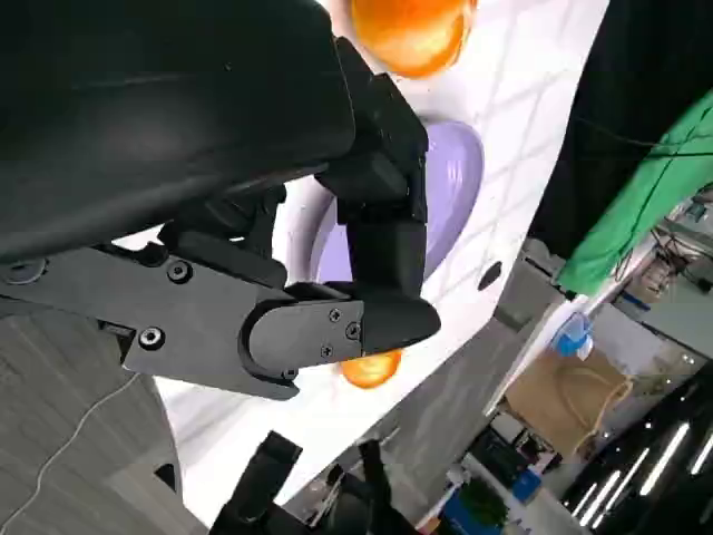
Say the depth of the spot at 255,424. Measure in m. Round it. Depth: 0.44 m.
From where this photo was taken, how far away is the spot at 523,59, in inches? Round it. 15 in from the camera.
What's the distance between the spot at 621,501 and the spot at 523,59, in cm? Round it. Roughly 569 cm in a straight line.
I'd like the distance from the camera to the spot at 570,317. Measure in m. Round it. About 1.22 m from the camera.
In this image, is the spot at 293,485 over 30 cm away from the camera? Yep.
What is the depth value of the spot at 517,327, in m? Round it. The camera is 1.23 m from the spot at 517,327.
